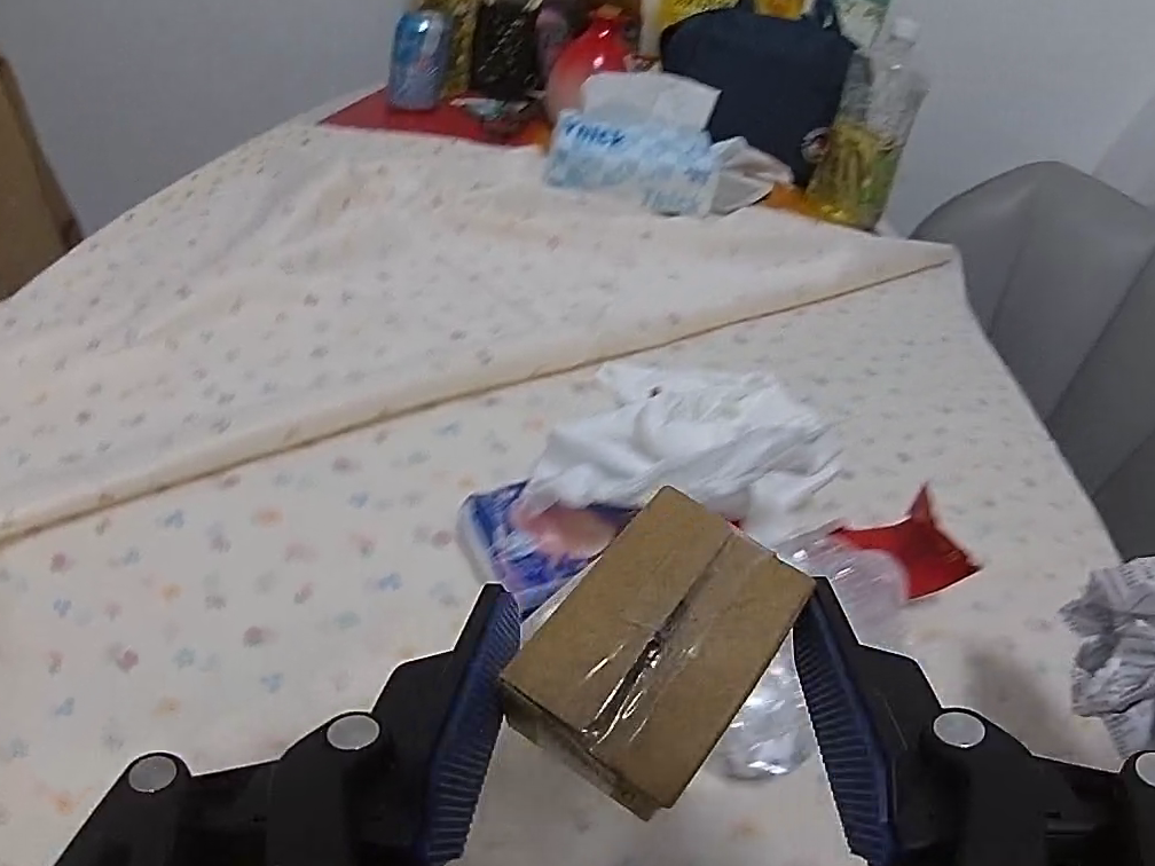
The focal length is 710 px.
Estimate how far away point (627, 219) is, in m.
0.530
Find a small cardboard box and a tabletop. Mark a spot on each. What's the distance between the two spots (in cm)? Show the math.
Small cardboard box: pixel (653, 651), depth ~ 10.5 cm
Tabletop: pixel (195, 399), depth ~ 27.1 cm
Offset in the image plane ~ 21.2 cm
Depth offset = 27.1 - 10.5 = 16.6 cm
Total distance = sqrt(offset in the image plane**2 + depth offset**2) = sqrt(21.2**2 + 16.6**2) = 26.9 cm
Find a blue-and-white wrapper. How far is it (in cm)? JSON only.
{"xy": [527, 542], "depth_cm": 23.3}
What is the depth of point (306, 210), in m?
0.410
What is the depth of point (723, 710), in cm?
10.1
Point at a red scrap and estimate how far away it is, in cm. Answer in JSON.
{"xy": [917, 548], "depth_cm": 27.2}
